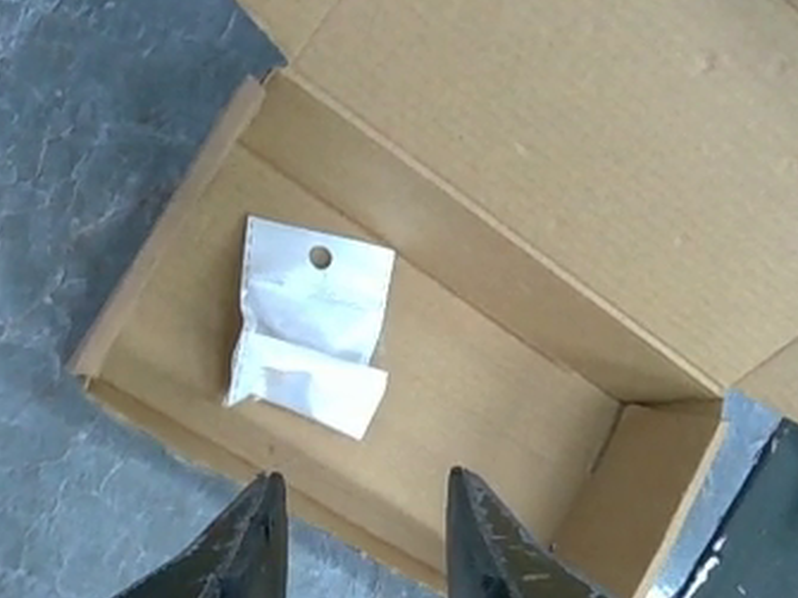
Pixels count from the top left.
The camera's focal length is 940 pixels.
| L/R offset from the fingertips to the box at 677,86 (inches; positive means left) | -3 |
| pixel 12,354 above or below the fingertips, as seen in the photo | above |
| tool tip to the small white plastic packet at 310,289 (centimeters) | 16 |
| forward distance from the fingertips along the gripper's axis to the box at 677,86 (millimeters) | 129 |
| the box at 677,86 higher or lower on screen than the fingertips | higher |
